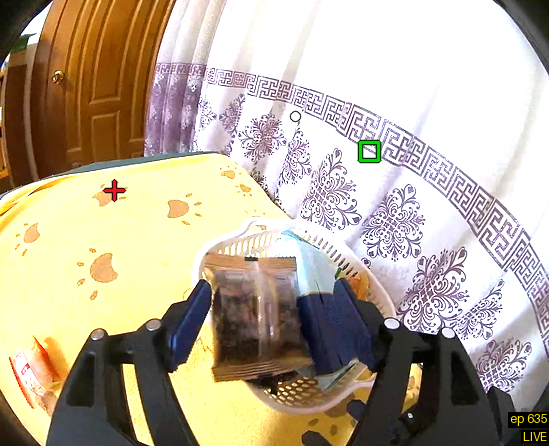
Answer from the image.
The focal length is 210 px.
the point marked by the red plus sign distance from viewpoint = 270 millimetres
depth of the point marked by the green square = 236 millimetres
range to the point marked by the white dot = 427 millimetres
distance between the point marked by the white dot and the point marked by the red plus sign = 394 millimetres
